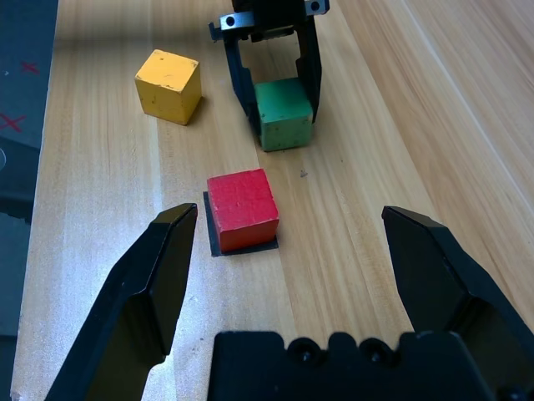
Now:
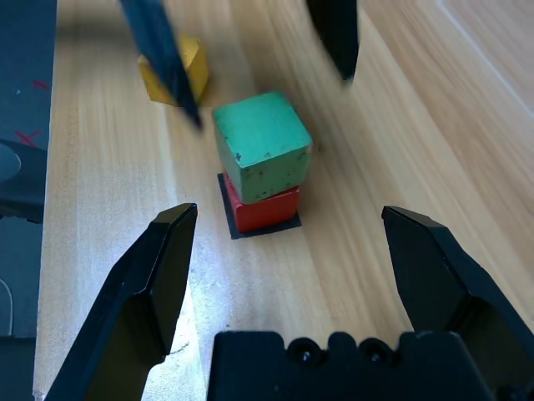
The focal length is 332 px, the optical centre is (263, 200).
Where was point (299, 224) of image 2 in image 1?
[277, 246]
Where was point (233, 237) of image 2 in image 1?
[213, 255]
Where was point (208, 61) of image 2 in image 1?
[202, 79]
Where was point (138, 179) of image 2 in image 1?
[127, 191]
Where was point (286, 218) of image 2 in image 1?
[265, 240]
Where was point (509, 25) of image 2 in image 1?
[485, 70]
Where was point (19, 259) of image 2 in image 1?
out of view
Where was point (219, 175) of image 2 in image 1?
[205, 193]
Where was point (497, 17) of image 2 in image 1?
[476, 61]
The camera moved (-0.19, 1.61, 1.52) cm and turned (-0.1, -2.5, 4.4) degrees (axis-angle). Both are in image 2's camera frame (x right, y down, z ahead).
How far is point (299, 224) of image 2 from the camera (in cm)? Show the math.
Same point in image 1: (277, 246)
Lens distortion: small
With the camera's turn undone = (277, 246) rotated by (0.1, 2.5, -4.4) degrees = (295, 244)
Parallax in y = 244 - 224 = 20 px
Pixels from centre = 244 - 200 = 44 px
Depth = (focal length * move down - pixels from centre * move ahead) / parallax = (332 * 1.61 - 44 * 1.52) / 20 = (534.52 - 66.88) / 20 = 467.64 / 20 = 23.4 cm
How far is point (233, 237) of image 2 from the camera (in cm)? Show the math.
Same point in image 1: (213, 255)
Lens distortion: small
With the camera's turn undone = (213, 255) rotated by (0.1, 2.5, -4.4) degrees = (232, 257)
Parallax in y = 257 - 237 = 20 px
Pixels from centre = 257 - 200 = 57 px
Depth = (focal length * move down - pixels from centre * move ahead) / parallax = (332 * 1.61 - 57 * 1.52) / 20 = (534.52 - 86.64) / 20 = 447.88 / 20 = 22.4 cm
